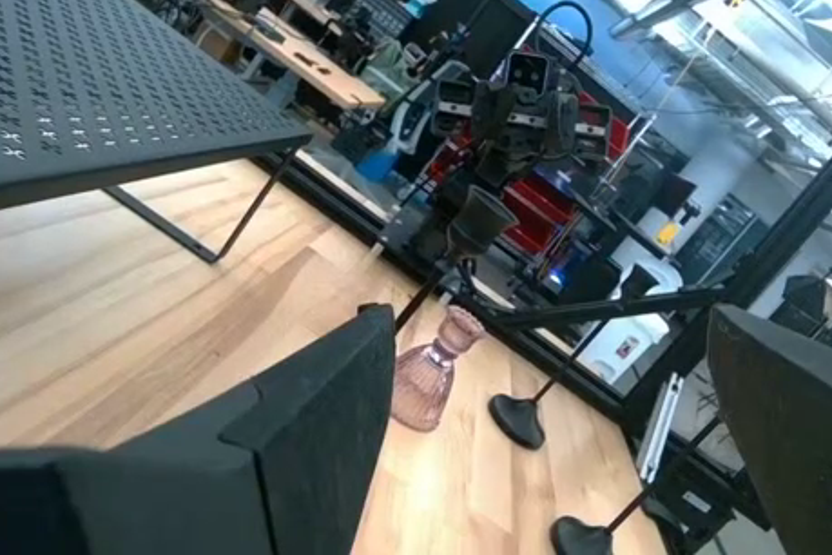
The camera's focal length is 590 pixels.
Pointing the TCP at the black perforated metal rack located at (78,102) means moving it in the image up.
The lateral move that lines the hand up with the black perforated metal rack located at (78,102) is 0.193m to the left.
In the gripper's forward direction, the gap from the tips to the black perforated metal rack located at (78,102) measures 0.155m.
